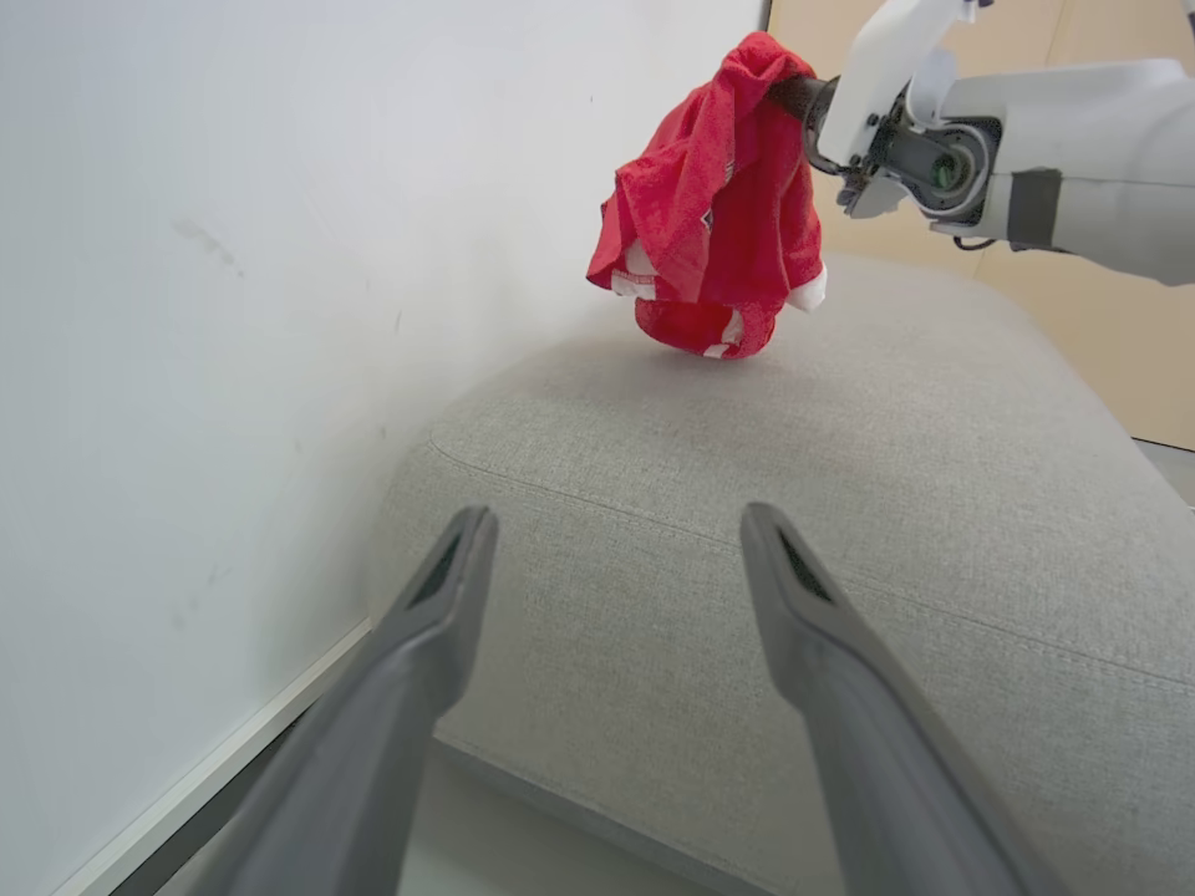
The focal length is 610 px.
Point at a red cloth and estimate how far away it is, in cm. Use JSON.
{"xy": [710, 240], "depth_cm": 41.2}
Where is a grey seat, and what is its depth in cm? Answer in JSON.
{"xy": [909, 424], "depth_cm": 41.0}
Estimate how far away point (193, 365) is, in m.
0.38
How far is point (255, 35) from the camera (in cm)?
35.5
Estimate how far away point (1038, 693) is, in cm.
28.3
